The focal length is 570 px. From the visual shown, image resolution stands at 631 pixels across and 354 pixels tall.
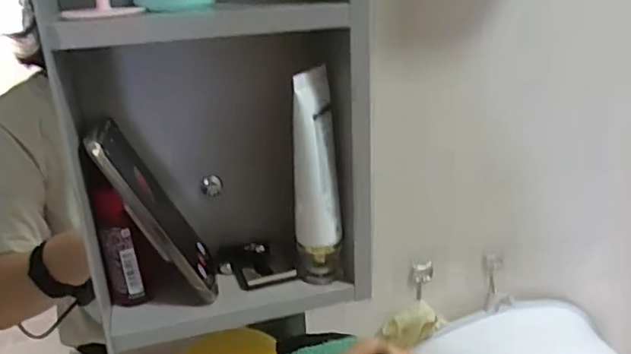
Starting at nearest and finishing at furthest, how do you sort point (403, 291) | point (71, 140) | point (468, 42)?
point (71, 140)
point (468, 42)
point (403, 291)

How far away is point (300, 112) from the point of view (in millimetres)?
425

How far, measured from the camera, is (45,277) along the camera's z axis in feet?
2.185

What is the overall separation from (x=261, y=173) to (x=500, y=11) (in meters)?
0.297

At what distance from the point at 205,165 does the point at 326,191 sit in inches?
5.01

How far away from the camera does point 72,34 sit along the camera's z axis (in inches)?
14.19

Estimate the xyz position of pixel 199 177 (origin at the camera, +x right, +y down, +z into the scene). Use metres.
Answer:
(-0.105, 0.000, 0.515)

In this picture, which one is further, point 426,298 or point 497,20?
point 426,298

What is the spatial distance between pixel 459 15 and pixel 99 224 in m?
0.389

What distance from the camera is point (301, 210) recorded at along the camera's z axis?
0.469 m

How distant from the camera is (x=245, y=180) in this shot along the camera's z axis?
20.61 inches

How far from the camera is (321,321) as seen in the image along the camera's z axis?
62.1cm

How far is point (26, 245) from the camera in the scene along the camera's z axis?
741mm

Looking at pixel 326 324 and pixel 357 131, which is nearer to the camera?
pixel 357 131

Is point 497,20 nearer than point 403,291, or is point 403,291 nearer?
point 497,20

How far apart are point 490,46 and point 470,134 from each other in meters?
0.094

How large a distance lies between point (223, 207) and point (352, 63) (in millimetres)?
191

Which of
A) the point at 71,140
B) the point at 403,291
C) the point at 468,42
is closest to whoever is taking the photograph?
the point at 71,140

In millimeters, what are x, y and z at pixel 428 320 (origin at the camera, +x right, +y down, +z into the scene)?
(127, 161, 638)

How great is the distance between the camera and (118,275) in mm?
456

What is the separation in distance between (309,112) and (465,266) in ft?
1.091

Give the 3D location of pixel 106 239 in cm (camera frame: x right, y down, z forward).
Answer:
(-16.3, 4.9, 44.5)

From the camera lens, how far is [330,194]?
0.455 m
